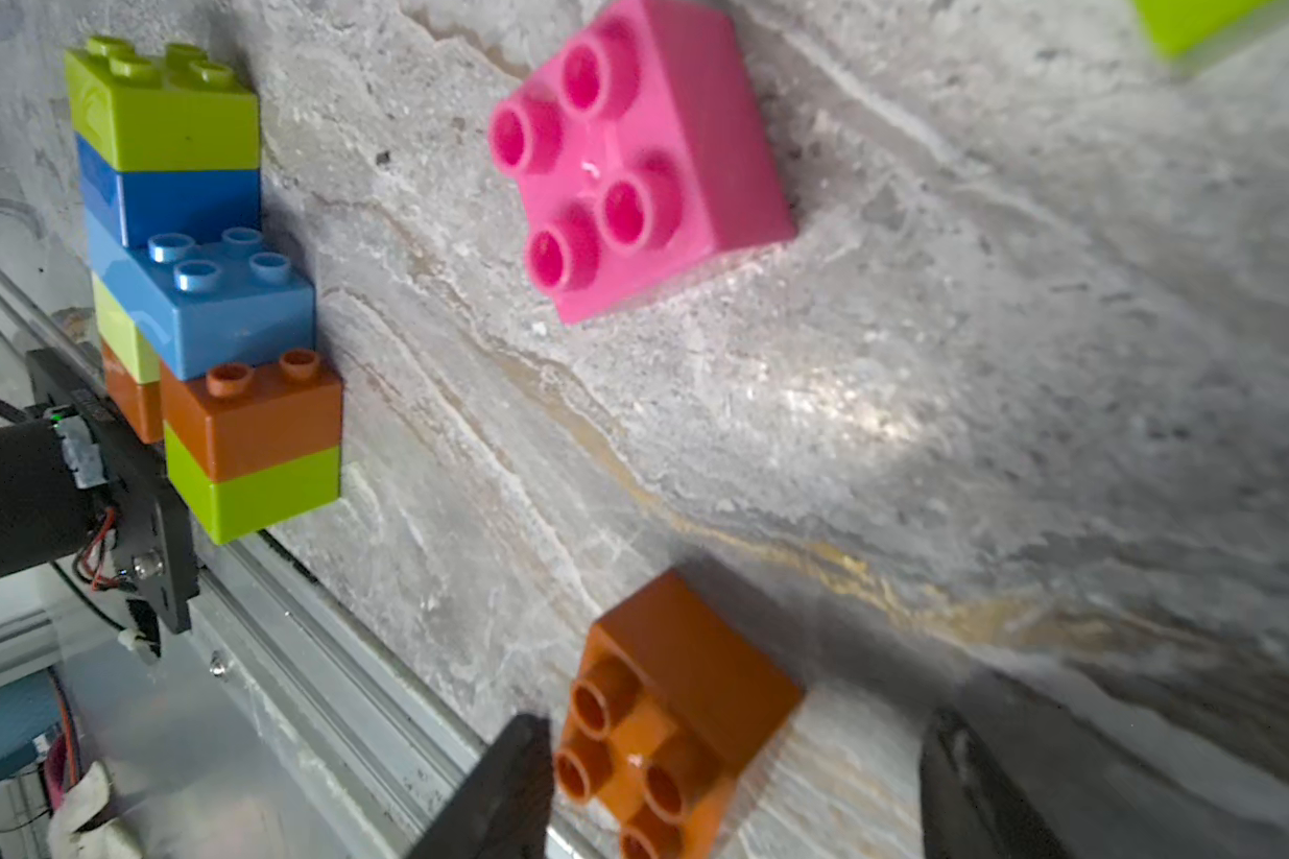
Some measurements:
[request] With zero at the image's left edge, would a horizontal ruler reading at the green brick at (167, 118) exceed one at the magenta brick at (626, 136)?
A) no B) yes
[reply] A)
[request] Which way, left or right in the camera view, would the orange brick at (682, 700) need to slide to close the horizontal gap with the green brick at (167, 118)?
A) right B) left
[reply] B)
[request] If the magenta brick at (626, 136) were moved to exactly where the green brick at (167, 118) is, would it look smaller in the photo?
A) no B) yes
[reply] B)
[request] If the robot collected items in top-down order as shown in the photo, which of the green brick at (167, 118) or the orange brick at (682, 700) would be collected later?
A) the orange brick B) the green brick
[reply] A)
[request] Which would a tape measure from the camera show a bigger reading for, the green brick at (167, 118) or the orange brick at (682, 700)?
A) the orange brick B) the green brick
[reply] B)
